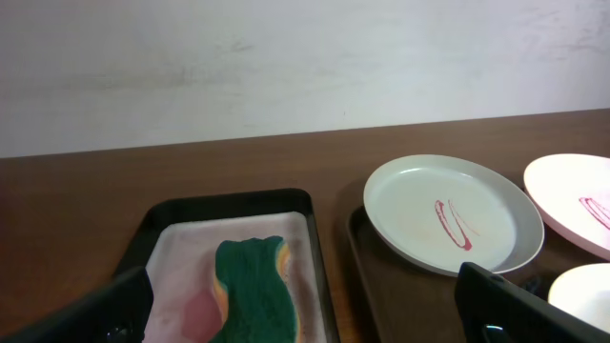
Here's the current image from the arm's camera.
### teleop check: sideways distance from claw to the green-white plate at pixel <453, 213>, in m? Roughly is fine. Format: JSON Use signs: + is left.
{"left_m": -0.17}

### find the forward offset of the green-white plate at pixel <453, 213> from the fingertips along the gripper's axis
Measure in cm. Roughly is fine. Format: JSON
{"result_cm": 23}

